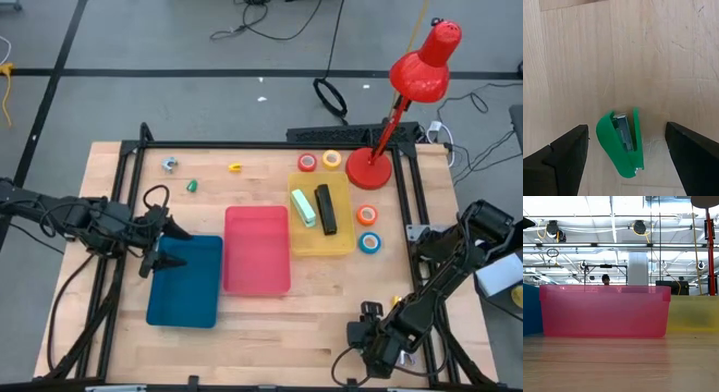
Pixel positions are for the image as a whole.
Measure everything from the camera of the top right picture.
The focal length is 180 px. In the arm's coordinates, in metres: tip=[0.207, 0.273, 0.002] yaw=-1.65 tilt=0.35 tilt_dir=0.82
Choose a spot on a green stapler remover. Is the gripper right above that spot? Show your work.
Green stapler remover: at (622, 142)
Spot straight below the gripper: (626, 128)
Gap right in the picture ≈ -0.001 m
Gap up in the picture ≈ -0.005 m
Picture right, in the arm's axes = (cos(yaw), sin(yaw)) = (cos(-1.65), sin(-1.65)) = (-0.079, -0.997)
Picture up, in the arm's axes = (-sin(yaw), cos(yaw)) = (0.997, -0.079)
Move = gap right × picture right + gap up × picture up = -0.001 × (-0.079, -0.997) + (-0.005) × (0.997, -0.079) = (-0.005, 0.001) m
New position = tip + move = (0.207, 0.273) + (-0.005, 0.001) = (0.202, 0.274) m
Distance to move = √((-0.005)² + 0.001²) = 0.005 m
Lined up (within 0.02 m)? 0.005 < 0.02, so yes
